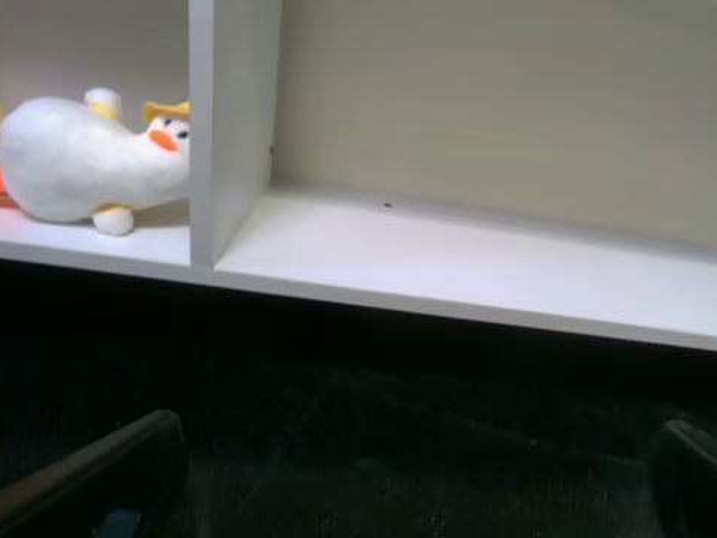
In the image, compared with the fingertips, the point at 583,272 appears higher.
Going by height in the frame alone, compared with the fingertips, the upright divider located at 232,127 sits higher.
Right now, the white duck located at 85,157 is 27.8 cm from the gripper tips.
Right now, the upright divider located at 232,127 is 25.9 cm from the gripper tips.
